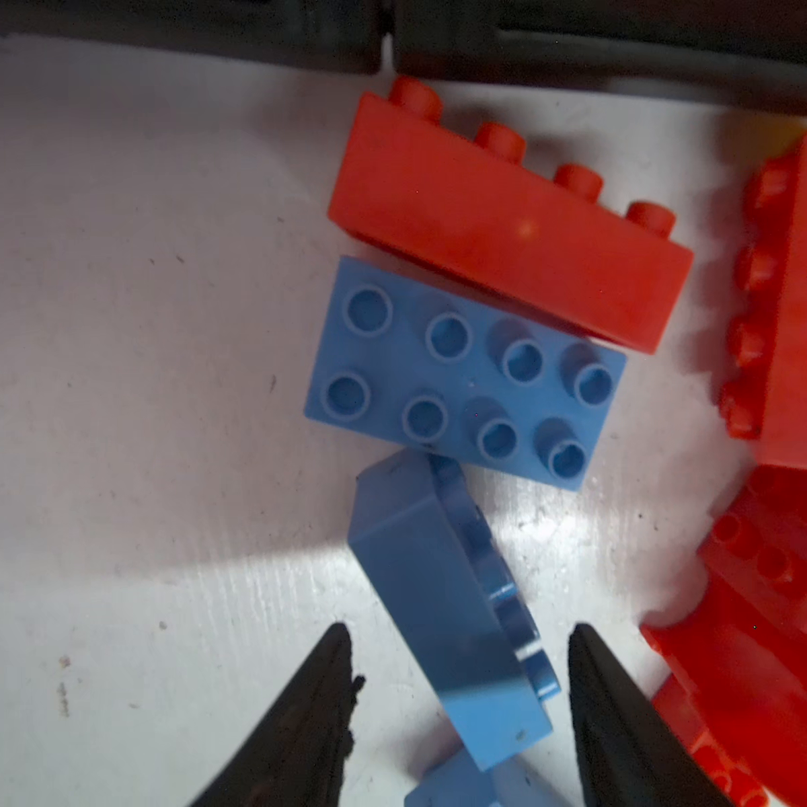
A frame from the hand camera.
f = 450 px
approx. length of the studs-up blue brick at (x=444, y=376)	6.3 cm.
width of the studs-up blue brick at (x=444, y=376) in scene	3.1 cm.
